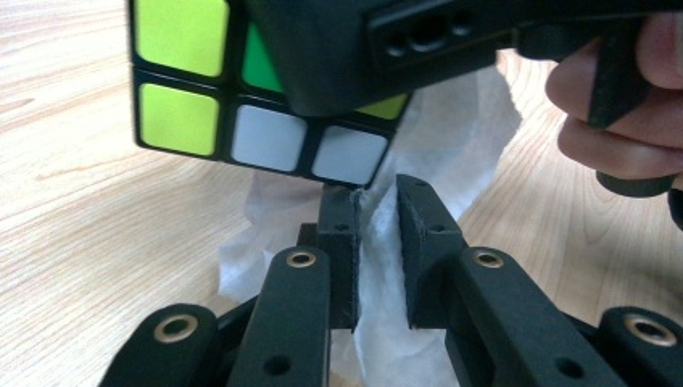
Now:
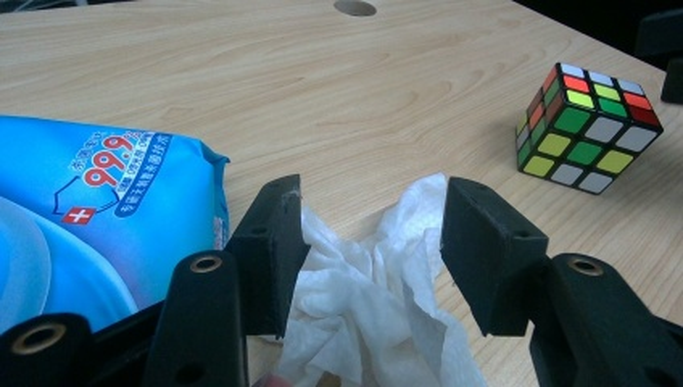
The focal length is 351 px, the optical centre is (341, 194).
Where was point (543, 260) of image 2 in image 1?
on the gripper
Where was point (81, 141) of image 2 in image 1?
out of view
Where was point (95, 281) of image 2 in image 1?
out of view
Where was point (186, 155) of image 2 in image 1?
out of view
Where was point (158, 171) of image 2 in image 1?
out of view
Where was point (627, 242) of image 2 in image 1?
hidden
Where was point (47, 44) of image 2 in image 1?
out of view
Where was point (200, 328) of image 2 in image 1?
on the gripper
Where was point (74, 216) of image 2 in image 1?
out of view
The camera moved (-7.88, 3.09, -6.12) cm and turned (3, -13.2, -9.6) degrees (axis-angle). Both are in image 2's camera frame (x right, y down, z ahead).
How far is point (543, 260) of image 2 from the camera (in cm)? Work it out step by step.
Match in image 1: it moves with the camera, so can't triangulate
Depth by eye ≈ 7.0 cm
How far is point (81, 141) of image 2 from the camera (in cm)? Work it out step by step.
Match in image 1: out of view, so can't triangulate
Depth by eye ≈ 11.6 cm
